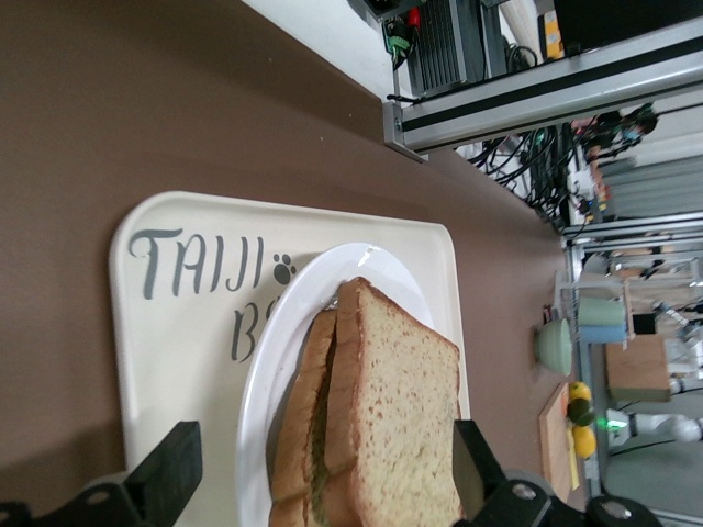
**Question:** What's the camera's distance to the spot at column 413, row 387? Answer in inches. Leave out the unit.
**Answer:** 10.2

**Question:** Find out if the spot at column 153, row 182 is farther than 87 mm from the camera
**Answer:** yep

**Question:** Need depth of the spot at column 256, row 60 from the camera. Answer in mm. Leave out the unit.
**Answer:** 263

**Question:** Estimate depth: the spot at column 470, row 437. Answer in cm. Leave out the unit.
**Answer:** 13.3

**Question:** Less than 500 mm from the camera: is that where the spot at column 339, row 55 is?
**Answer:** yep

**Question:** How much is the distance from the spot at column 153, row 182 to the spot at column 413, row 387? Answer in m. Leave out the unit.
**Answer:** 0.183

